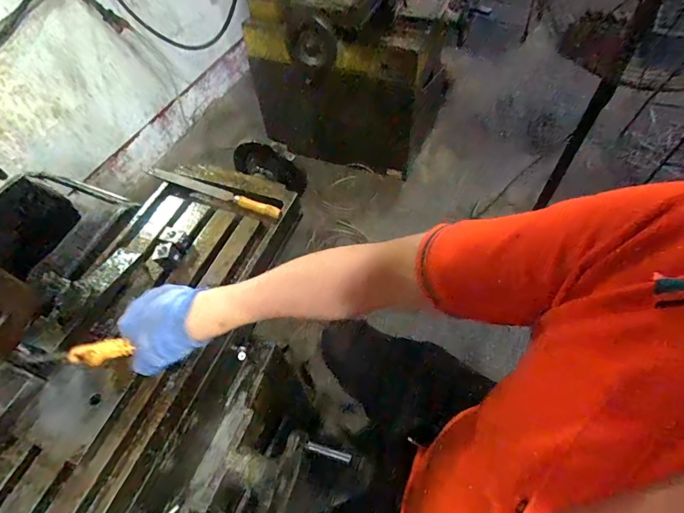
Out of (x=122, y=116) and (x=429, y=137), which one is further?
(x=122, y=116)

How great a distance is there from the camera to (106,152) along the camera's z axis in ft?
5.781

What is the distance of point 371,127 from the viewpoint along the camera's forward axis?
5.275 ft

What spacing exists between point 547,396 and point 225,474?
520mm

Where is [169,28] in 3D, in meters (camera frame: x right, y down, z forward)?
(-0.822, -1.089, 1.897)

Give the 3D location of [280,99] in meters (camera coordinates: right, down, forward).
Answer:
(-0.277, -0.712, 1.802)

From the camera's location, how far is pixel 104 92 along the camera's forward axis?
1670 mm

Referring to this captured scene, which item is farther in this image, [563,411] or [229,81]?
[229,81]

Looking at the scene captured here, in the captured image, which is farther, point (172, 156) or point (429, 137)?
point (172, 156)

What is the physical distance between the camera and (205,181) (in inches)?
27.27

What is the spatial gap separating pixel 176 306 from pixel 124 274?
0.197 m

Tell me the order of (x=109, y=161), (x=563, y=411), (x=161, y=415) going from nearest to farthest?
(x=563, y=411) < (x=161, y=415) < (x=109, y=161)

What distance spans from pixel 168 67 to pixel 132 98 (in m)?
0.267

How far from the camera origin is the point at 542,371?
249 millimetres

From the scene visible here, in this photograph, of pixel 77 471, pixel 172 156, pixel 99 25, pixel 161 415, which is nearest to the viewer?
pixel 77 471

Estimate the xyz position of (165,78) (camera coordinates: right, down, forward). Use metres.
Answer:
(-0.856, -0.859, 1.921)

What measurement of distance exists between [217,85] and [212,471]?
2320mm

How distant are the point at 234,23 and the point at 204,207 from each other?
1605 millimetres

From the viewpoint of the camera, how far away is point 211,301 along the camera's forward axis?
16.32 inches

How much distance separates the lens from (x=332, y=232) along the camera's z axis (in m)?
1.645

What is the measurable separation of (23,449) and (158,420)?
0.480 feet

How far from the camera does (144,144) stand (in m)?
1.962

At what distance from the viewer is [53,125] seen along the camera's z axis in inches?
60.55
